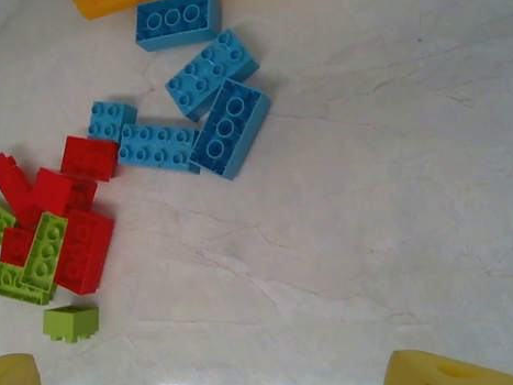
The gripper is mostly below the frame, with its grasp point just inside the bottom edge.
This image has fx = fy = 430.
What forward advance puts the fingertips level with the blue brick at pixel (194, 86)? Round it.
Around 25 centimetres
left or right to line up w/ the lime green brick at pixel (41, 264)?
Left
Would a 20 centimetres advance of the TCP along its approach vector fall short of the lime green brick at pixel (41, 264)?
Yes
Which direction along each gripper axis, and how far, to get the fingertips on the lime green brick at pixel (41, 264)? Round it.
Left by 14 centimetres, down by 13 centimetres, forward by 24 centimetres
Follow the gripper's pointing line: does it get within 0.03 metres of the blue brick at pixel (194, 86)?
Yes
